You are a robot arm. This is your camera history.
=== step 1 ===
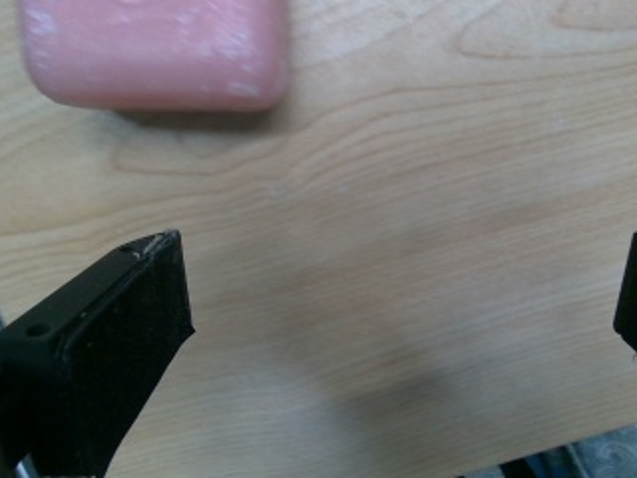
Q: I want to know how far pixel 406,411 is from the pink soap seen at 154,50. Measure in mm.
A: 118mm
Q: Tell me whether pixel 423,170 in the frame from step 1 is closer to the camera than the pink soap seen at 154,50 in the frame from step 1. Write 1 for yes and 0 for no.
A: 0
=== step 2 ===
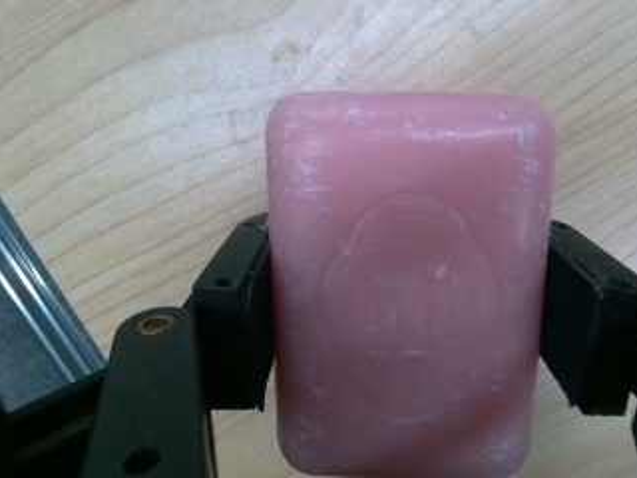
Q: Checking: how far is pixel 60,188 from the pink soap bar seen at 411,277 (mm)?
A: 107mm
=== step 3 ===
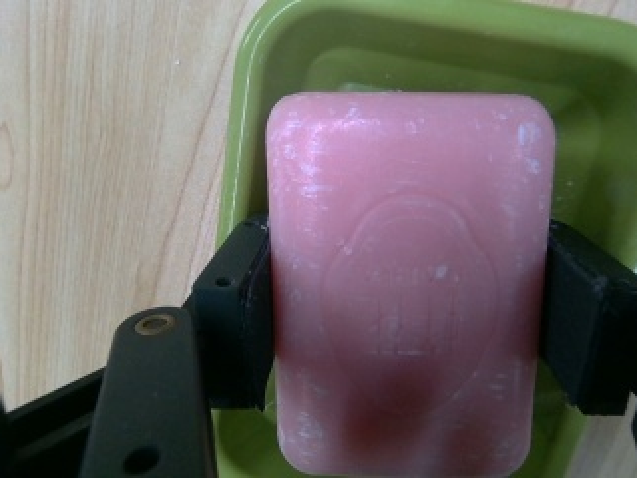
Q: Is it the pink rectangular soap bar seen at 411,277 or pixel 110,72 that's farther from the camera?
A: pixel 110,72
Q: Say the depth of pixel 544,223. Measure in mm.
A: 77mm
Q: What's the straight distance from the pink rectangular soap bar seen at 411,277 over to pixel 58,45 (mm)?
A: 132mm
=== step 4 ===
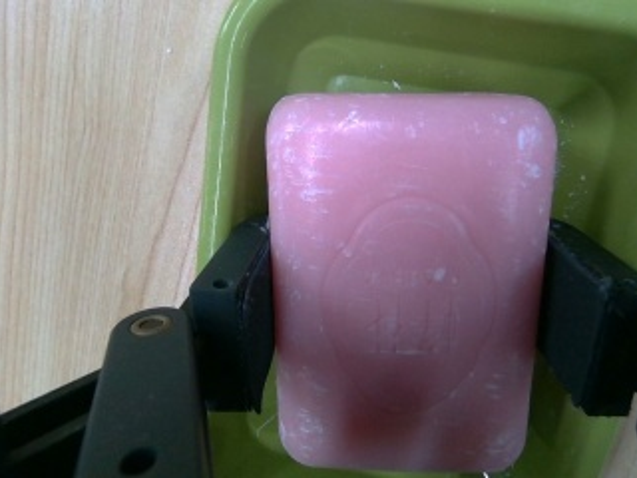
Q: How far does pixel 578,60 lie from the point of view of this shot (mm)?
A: 83mm
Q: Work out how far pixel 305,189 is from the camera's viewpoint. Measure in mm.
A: 78mm
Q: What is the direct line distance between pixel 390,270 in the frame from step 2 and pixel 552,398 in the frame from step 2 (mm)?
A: 84mm
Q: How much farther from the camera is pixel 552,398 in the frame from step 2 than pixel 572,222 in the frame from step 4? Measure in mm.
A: 25mm
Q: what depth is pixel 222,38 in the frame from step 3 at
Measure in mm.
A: 126mm
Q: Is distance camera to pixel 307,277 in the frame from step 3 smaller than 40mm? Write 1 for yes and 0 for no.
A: 0
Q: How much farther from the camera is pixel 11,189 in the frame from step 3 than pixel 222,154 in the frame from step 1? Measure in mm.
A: 34mm
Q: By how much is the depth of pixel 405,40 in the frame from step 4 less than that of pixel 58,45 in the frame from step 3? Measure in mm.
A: 41mm
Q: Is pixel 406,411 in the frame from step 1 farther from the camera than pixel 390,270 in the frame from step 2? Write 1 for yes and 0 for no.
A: 1
